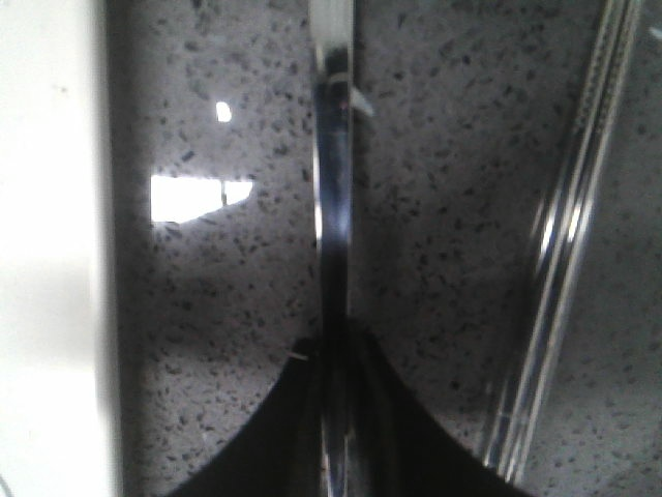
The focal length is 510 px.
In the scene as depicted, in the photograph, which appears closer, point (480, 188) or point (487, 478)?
point (487, 478)

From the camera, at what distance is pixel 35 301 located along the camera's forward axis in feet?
0.379

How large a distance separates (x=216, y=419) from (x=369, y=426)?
62 millimetres

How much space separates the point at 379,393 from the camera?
87 mm

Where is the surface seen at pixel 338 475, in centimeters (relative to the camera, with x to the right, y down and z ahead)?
(0.3, 6.1, 13.1)

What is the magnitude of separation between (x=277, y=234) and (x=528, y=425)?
8.2 cm

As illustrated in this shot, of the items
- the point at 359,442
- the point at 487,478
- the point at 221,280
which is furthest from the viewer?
the point at 221,280

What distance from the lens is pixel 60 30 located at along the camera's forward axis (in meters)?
0.098

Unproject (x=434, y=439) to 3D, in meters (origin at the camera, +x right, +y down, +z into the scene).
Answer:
(0.015, 0.029, 0.073)

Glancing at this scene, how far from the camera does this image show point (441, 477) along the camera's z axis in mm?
64

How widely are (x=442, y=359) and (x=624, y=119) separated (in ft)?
0.221

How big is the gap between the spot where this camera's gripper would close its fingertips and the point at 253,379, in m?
0.024

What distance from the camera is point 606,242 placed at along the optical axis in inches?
4.65

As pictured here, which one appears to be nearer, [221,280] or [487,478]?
[487,478]

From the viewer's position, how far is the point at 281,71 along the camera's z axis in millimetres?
104

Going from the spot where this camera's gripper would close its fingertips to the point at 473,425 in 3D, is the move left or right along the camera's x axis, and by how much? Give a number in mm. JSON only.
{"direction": "right", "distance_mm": 35}

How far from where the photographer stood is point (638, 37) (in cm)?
10.4

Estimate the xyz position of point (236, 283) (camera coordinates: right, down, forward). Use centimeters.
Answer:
(-2.1, 1.1, 11.8)

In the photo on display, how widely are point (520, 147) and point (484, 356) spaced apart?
0.051 metres

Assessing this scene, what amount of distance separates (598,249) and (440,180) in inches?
1.62

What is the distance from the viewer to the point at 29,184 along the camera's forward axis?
10.7 centimetres

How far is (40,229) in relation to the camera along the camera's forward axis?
4.34 inches

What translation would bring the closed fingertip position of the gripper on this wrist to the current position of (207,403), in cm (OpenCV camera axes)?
(-3.3, 1.0, 1.1)

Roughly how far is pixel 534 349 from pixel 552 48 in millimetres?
70

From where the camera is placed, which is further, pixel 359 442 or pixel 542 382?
pixel 542 382

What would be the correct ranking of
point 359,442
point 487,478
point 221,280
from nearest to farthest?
1. point 487,478
2. point 359,442
3. point 221,280

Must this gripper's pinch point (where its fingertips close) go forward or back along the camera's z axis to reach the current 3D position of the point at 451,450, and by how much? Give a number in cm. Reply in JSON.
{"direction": "back", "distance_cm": 4.6}
